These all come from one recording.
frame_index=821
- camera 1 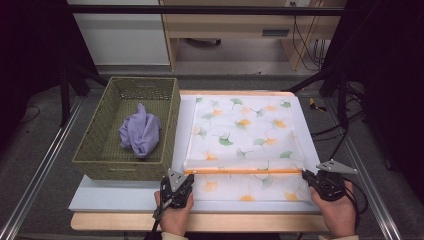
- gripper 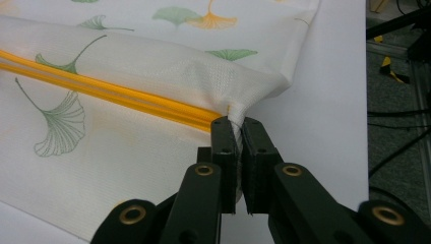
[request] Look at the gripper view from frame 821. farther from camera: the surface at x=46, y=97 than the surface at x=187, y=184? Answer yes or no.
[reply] Yes.
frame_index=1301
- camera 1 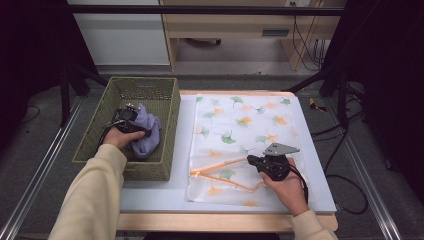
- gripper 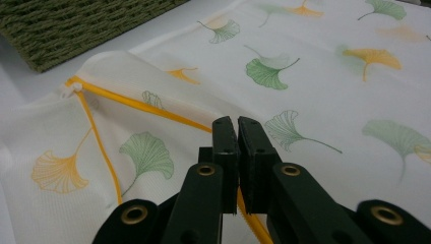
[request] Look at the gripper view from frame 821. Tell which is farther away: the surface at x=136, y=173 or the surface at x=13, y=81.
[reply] The surface at x=13, y=81.
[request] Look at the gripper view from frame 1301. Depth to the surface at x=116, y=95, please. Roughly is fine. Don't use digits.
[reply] Twenty centimetres.
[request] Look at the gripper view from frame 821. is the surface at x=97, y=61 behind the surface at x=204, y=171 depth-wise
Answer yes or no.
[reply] Yes.
